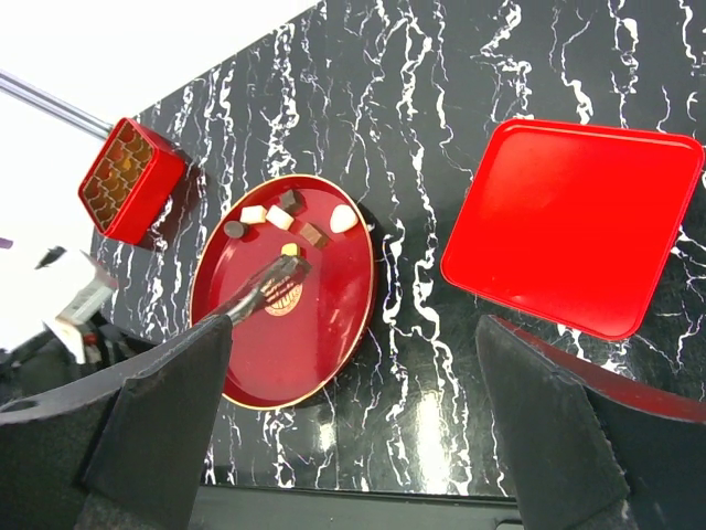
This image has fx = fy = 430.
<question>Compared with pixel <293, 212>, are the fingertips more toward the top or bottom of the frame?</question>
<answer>Bottom</answer>
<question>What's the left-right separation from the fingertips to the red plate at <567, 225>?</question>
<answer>Right: 19.9 cm</answer>
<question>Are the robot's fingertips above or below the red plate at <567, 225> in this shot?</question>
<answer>Below</answer>
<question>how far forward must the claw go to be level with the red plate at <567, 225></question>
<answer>20.9 cm</answer>
